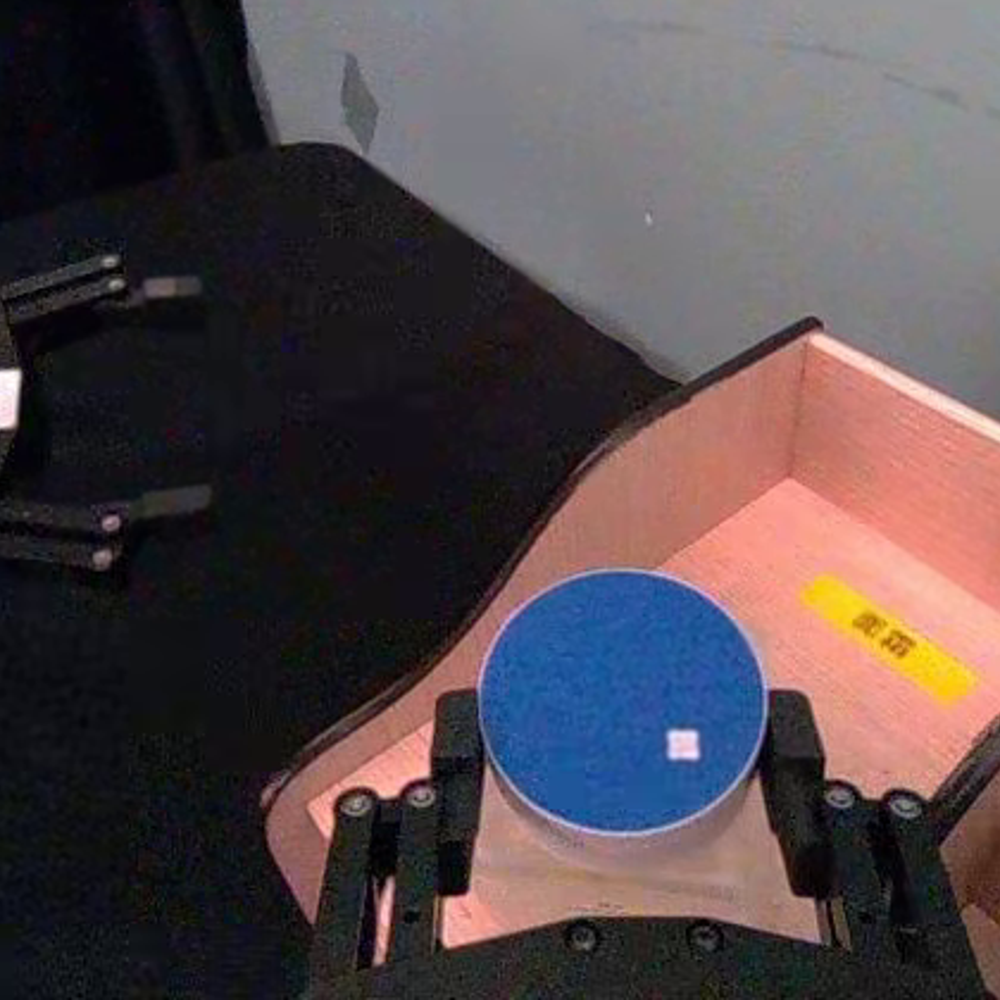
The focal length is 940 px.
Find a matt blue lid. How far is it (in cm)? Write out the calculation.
Pixel: (622, 701)
Endpoints: (479, 703), (767, 703)
Apparent size = 767 - 479 = 288 px
Real size ≈ 4.5 cm
Depth = focal length · real size / apparent size = 940 · 4.5 / 288 = 14.7 cm
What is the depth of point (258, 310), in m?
0.558
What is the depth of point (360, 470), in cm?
44.3
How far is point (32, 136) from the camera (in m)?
0.769
